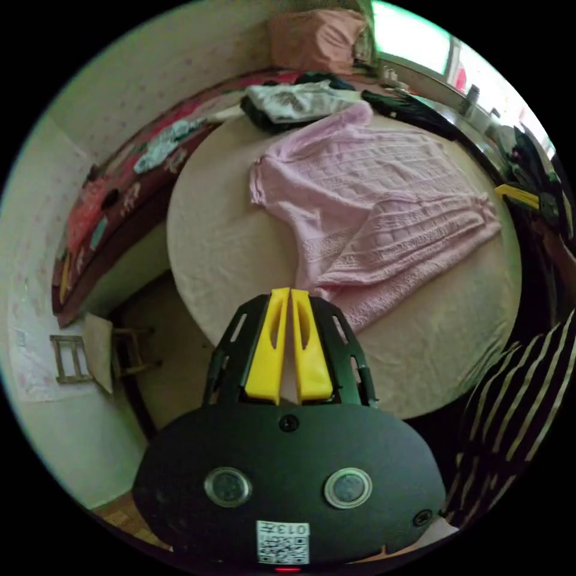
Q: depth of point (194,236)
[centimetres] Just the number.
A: 26
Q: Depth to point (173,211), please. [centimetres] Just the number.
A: 28
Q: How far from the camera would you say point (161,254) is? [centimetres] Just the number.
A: 72
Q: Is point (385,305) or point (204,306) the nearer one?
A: point (385,305)
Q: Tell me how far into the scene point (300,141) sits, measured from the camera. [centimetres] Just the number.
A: 27
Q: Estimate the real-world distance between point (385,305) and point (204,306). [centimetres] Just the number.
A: 25
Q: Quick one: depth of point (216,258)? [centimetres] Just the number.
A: 24
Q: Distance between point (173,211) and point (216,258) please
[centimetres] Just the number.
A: 18
